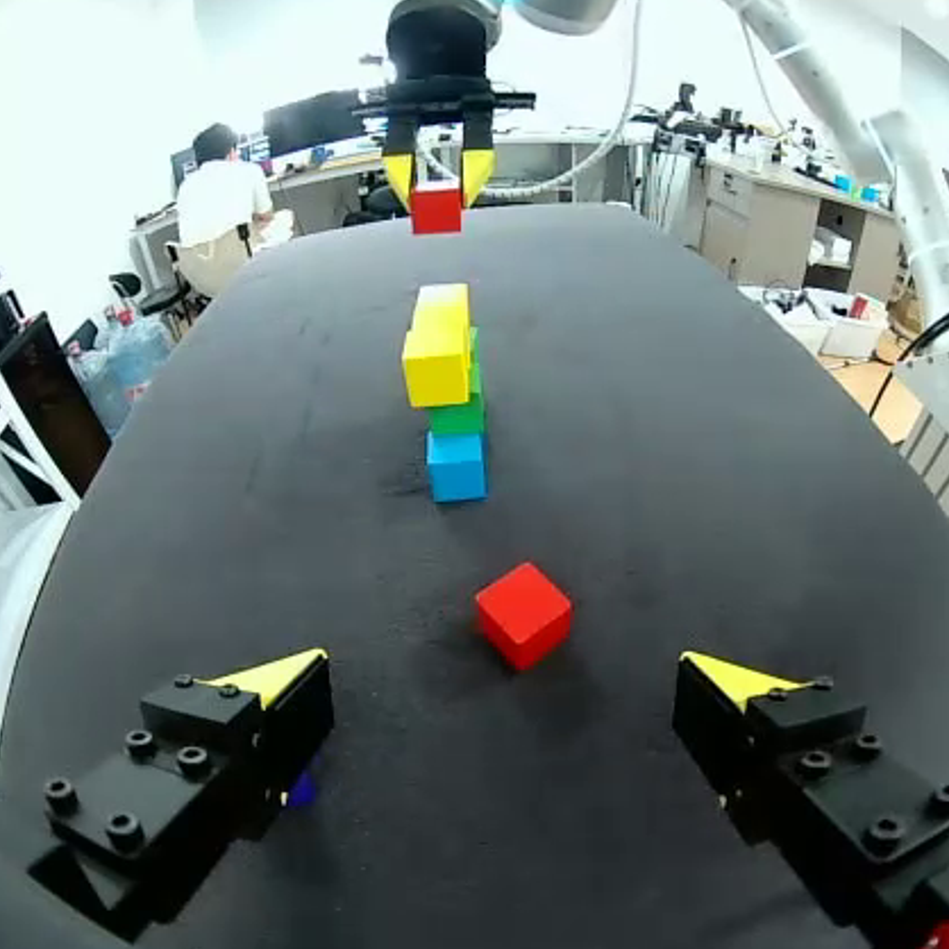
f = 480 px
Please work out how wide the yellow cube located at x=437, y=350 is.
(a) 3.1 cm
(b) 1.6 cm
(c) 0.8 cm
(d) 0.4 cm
(a)
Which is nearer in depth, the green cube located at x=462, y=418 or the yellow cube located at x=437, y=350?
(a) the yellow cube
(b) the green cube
(a)
